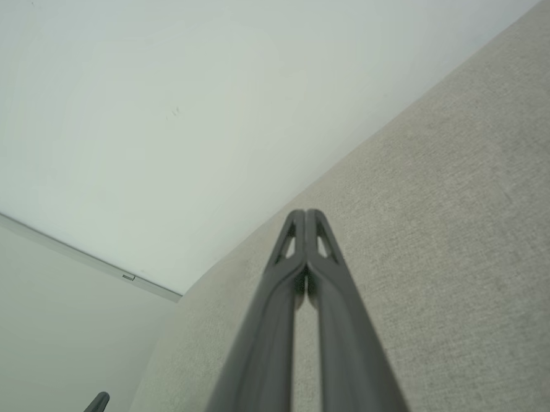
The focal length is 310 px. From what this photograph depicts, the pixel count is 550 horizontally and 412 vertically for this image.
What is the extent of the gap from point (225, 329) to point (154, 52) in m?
0.506

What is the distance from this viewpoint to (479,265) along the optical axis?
0.614 feet

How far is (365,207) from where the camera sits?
0.324 metres

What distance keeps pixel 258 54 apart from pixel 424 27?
0.933 ft

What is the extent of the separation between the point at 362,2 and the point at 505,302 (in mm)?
487

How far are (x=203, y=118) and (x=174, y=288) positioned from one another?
27.11 inches

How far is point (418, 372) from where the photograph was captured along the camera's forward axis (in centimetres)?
18.5

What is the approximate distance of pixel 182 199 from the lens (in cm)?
81.0

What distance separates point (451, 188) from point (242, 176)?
541 millimetres

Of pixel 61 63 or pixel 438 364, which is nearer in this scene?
pixel 438 364

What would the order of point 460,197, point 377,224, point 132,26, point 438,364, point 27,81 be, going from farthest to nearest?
1. point 27,81
2. point 132,26
3. point 377,224
4. point 460,197
5. point 438,364

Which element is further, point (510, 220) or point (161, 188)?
point (161, 188)

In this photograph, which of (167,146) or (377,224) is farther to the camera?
(167,146)

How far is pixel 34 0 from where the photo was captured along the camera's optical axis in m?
0.548

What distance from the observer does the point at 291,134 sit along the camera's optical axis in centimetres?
63.6

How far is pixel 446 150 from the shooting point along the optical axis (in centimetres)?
27.1

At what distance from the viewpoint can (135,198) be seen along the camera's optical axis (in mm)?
835

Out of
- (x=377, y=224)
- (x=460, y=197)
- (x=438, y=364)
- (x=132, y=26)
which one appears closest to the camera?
(x=438, y=364)

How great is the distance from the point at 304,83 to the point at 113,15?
1.174 ft

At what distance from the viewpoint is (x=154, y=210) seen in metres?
0.856

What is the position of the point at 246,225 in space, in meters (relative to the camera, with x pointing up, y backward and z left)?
(-0.053, -0.835, 0.076)

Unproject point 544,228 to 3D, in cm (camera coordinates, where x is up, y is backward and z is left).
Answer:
(-1.4, -16.6, -16.3)

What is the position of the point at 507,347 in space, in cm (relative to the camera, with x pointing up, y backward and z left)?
(-7.8, -15.3, -12.7)
